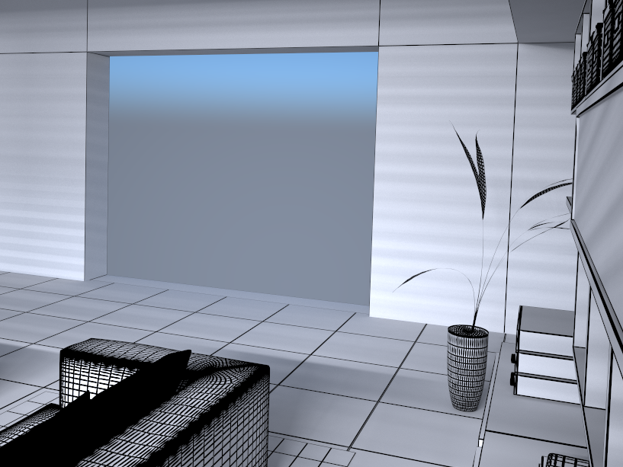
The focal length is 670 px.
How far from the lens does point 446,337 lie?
5.16 m

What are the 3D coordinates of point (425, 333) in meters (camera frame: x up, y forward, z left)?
(-0.75, 5.25, -0.87)

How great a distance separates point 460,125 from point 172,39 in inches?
105

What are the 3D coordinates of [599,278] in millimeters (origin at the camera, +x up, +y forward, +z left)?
(-83, 1302, -543)

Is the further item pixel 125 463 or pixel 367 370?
pixel 367 370

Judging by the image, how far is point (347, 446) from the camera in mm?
3339

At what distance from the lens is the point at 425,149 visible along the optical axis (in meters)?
5.34

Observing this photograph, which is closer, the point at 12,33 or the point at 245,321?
the point at 245,321

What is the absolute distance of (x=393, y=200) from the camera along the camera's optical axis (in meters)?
5.47

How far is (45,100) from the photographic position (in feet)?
21.1

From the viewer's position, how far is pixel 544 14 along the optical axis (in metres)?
3.83

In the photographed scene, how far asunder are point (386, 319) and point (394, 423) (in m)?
2.00

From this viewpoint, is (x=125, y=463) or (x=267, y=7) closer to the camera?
(x=125, y=463)

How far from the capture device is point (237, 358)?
451 cm

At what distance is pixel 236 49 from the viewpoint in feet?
19.1

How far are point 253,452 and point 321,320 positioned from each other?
2.84 metres

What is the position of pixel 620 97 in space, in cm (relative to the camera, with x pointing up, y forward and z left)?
(22, 108, -50)

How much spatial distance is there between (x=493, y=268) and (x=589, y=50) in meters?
3.36

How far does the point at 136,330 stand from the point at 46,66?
3007 millimetres

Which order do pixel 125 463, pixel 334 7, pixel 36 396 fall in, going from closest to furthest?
pixel 125 463
pixel 36 396
pixel 334 7

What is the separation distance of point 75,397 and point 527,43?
398 cm

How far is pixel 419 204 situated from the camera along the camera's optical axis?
213 inches

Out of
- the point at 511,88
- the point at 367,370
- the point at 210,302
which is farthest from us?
the point at 210,302
